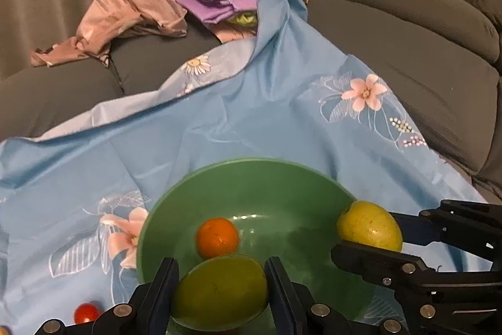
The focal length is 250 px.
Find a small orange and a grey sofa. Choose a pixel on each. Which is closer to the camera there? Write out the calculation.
Small orange: pixel (217, 238), depth: about 24.9 cm
Grey sofa: pixel (407, 56), depth: about 44.7 cm
Compare the depths: 24.9 < 44.7
Closer: small orange
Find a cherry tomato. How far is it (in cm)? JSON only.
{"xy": [86, 312], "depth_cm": 20.2}
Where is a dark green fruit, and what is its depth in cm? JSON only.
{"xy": [221, 296], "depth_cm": 9.2}
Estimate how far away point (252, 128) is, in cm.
46.9
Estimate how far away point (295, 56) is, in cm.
55.0
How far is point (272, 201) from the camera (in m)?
0.29
